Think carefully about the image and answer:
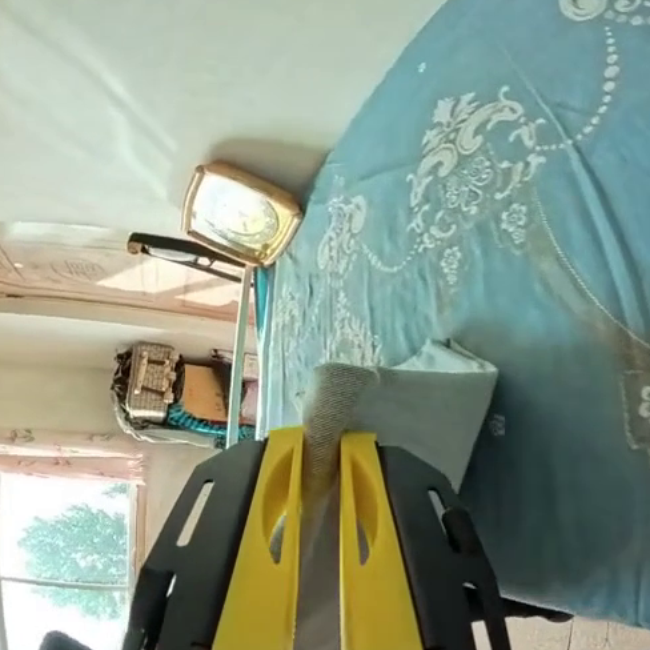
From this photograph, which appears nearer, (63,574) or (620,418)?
(620,418)

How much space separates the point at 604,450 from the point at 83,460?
12.118 ft

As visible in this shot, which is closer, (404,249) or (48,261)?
(404,249)

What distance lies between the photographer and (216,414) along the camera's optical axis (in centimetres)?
286.6

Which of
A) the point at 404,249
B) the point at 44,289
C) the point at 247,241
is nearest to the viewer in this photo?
the point at 404,249

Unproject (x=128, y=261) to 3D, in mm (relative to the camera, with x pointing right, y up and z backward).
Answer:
(-1050, 397, -1913)

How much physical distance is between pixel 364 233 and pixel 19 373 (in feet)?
11.859

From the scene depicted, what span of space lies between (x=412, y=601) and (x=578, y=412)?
330 mm

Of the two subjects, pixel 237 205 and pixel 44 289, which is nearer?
pixel 237 205

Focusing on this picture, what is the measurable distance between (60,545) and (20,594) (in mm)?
742

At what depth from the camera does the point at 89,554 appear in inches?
104.41

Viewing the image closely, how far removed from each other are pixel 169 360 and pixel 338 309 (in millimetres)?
2209

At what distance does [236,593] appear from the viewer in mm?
57

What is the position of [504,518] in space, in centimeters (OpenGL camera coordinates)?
(19.5, -19.2, -33.2)

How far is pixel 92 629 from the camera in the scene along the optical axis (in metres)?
2.365

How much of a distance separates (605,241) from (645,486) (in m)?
0.231

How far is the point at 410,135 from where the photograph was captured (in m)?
0.729

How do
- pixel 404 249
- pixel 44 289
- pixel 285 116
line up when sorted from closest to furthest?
pixel 404 249, pixel 285 116, pixel 44 289

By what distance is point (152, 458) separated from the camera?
309.9 centimetres

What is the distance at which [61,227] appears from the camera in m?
1.572

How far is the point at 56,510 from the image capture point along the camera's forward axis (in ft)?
8.761

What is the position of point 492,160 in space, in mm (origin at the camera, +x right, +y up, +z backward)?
(237, 251, -509)

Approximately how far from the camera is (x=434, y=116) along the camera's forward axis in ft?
2.166
